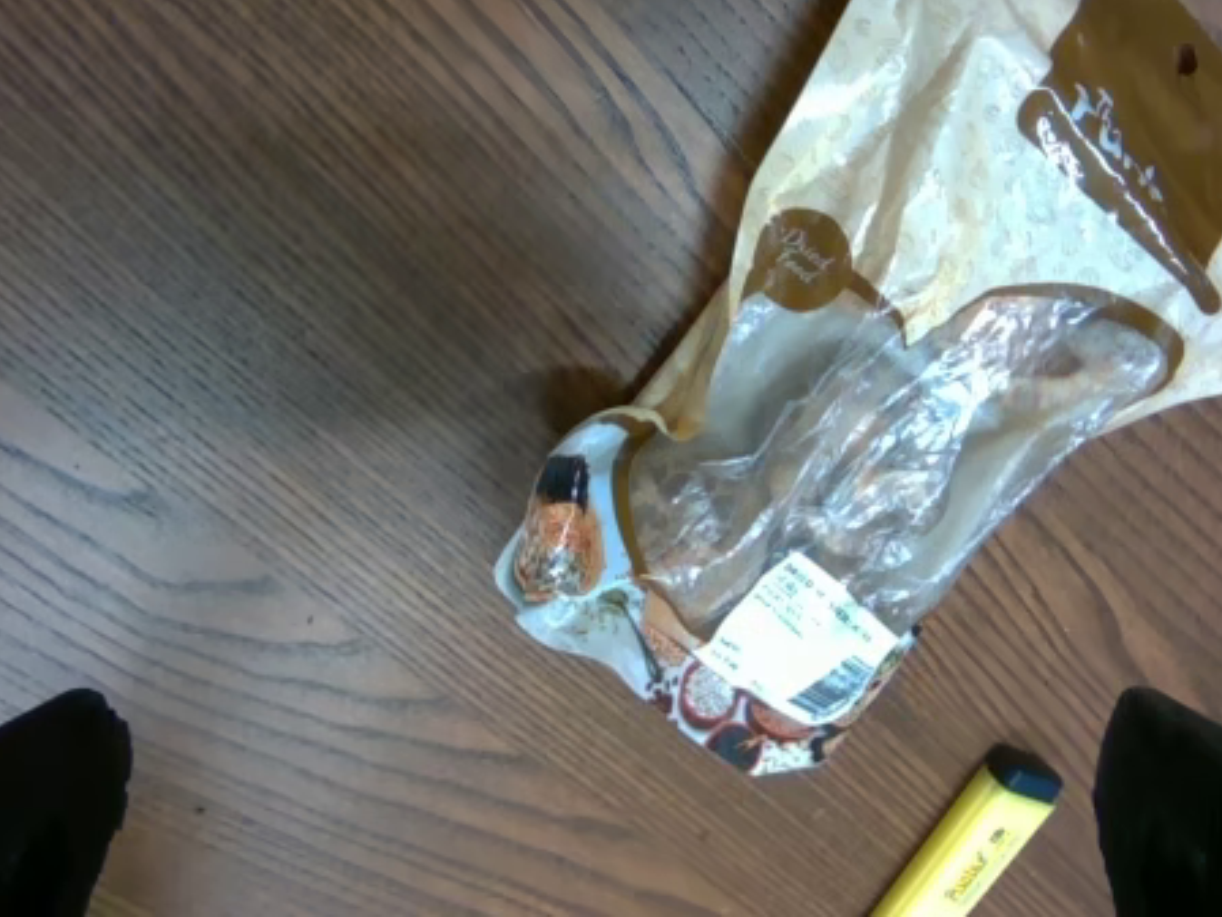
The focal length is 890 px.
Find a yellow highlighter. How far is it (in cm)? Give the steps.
Location: (1000, 812)
Opposite edges: (939, 825), (1001, 870)
Apparent span = √((1001 − 939)² + (870 − 825)²) = 77 px
True span ≈ 2.5 cm
Depth = focal length × true span ÷ apparent span = 890 × 2.5 ÷ 77 = 28.9 cm
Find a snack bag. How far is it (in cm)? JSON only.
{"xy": [1041, 240], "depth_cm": 19.2}
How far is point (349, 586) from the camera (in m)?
0.242
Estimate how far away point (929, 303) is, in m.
0.197
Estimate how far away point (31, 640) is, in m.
0.238
